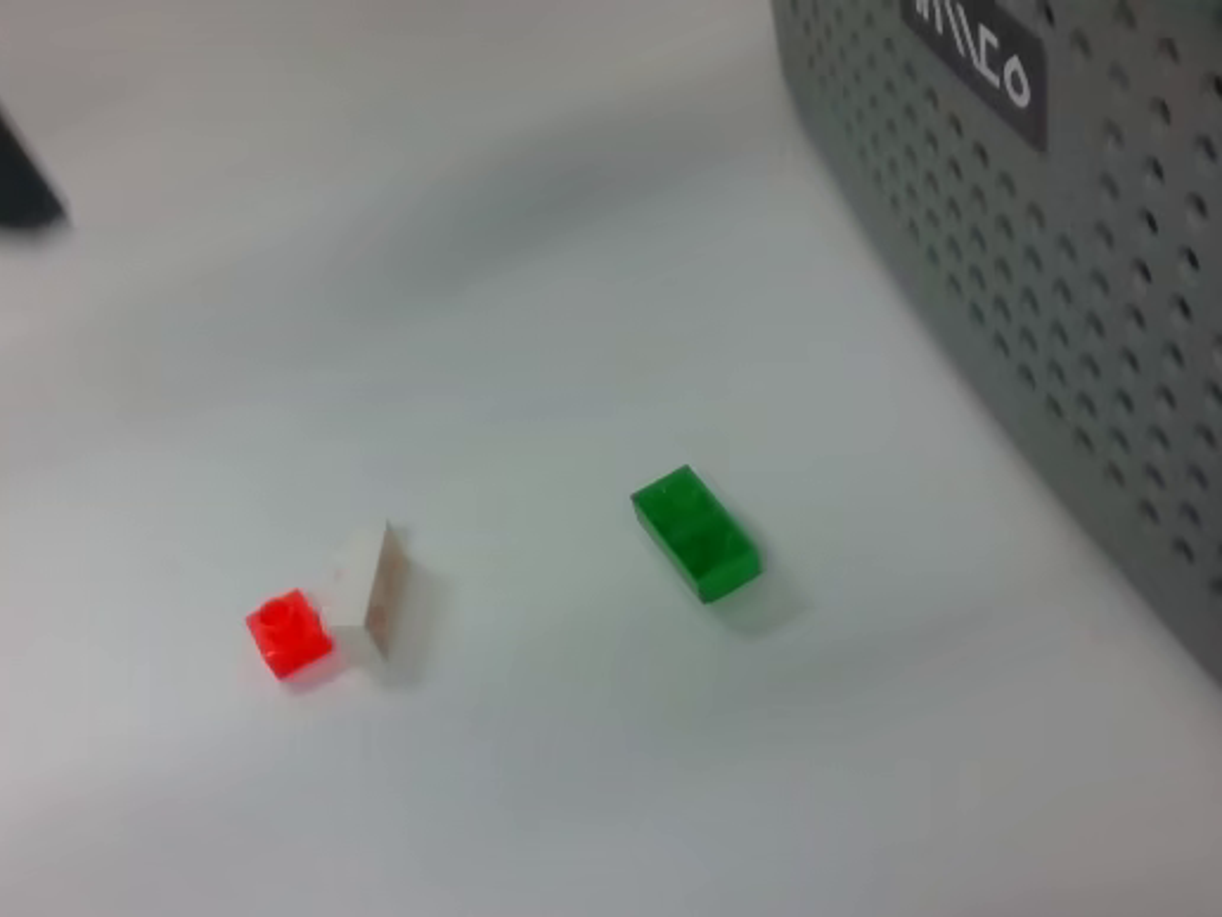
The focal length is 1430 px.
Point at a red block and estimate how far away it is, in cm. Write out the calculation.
Pixel: (287, 629)
Edge pixels: (273, 599), (305, 665)
Apparent size = √((305 − 273)² + (665 − 599)²) = 73 px
True size ≈ 1.8 cm
Depth = focal length × true size / apparent size = 1430 × 1.8 / 73 = 35.3 cm
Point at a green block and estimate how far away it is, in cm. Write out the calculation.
Pixel: (697, 534)
Edge pixels: (658, 482), (739, 587)
Apparent size = √((739 − 658)² + (587 − 482)²) = 133 px
True size ≈ 3.2 cm
Depth = focal length × true size / apparent size = 1430 × 3.2 / 133 = 34.4 cm
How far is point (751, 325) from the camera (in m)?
0.371
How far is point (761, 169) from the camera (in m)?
0.406
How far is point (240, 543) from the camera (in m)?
0.378
